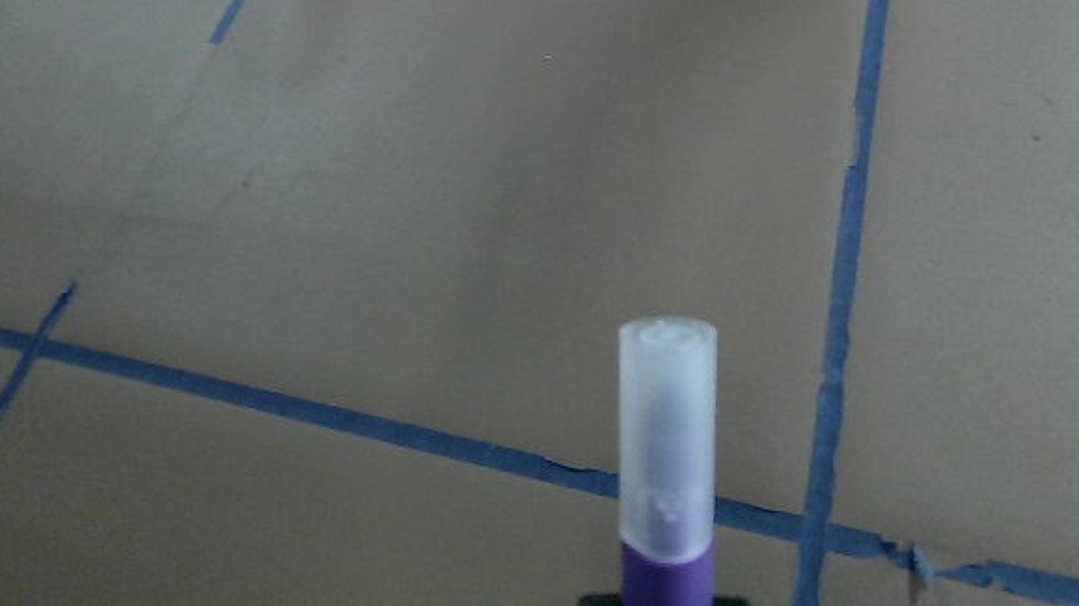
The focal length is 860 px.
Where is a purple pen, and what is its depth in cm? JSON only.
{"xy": [668, 351], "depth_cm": 13.2}
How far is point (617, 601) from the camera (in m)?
0.14
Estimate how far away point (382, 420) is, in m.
0.39
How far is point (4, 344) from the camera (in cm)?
46.0
